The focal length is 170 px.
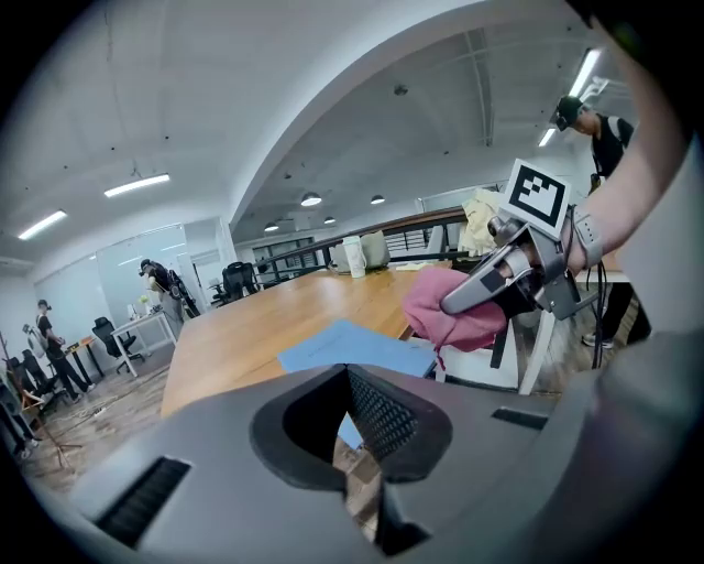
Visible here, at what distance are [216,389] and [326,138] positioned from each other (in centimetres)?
417.5

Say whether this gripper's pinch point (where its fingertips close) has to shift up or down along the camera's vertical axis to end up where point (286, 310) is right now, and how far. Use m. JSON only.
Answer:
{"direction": "down", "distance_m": 0.039}

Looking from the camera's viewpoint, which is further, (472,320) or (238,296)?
(238,296)

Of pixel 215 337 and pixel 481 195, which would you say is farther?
pixel 481 195

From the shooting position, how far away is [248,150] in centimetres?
185.6

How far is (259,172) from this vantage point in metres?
1.795

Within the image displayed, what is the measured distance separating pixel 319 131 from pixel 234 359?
12.795 feet

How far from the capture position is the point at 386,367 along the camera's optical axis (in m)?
0.189

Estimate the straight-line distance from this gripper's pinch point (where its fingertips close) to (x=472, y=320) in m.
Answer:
0.151

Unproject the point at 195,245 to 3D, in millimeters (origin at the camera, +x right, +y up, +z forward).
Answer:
(-4337, 1074, 3645)

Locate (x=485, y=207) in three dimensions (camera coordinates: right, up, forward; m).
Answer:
(0.564, 0.311, 0.535)

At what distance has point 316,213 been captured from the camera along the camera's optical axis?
5896 mm

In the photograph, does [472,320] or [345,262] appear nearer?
[472,320]

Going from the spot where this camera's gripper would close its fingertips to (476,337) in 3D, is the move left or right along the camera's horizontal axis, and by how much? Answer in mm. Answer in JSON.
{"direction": "right", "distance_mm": 146}

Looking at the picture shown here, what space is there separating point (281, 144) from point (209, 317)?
1.788 meters

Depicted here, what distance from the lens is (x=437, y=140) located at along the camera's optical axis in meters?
3.257

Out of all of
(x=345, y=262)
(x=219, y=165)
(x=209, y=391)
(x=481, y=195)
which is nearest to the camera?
(x=209, y=391)

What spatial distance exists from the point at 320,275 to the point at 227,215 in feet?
12.585

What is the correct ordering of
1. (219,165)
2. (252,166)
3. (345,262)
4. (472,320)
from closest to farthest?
(472,320) < (345,262) < (252,166) < (219,165)

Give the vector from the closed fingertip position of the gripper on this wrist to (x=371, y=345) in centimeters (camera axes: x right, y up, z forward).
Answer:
(2.7, -4.2, 13.3)

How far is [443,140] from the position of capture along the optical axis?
10.588 feet

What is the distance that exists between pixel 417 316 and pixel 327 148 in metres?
4.393

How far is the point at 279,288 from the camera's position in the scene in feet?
3.218

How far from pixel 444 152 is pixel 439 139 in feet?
2.855

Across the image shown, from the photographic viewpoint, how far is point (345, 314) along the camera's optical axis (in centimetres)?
40.9

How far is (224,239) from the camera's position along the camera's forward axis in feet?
10.956

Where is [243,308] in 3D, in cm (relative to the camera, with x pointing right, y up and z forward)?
(-48.0, -11.9, 68.2)
